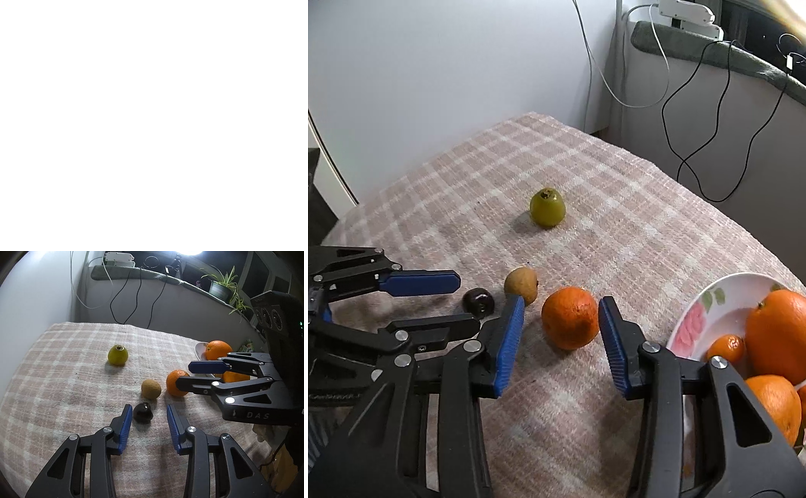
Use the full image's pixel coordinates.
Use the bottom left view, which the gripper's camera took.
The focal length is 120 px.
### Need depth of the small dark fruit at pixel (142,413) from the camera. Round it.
approx. 5 inches

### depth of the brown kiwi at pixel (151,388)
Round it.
approx. 6 inches

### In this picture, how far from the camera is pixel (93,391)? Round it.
approx. 6 inches

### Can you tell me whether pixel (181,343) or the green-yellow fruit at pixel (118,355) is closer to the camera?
the green-yellow fruit at pixel (118,355)

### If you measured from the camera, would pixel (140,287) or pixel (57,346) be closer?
pixel (57,346)

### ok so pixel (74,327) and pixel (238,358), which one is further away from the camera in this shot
pixel (74,327)

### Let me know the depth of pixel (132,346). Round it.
approx. 9 inches

